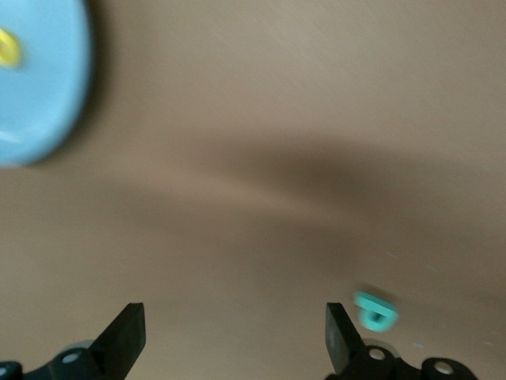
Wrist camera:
<question>wrist camera vertical offset from the gripper axis to the blue plate located at <43, 91>
(A) 13.2 cm up
(B) 13.2 cm down</question>
<answer>A</answer>
<question>Compute the depth of the blue plate located at <43, 91> in camera coordinates.
(A) 22.6 cm
(B) 38.7 cm</question>
<answer>A</answer>
<question>Relative to where the hand is now, is the blue plate located at <43, 91> left or right?
(A) right
(B) left</question>
<answer>B</answer>
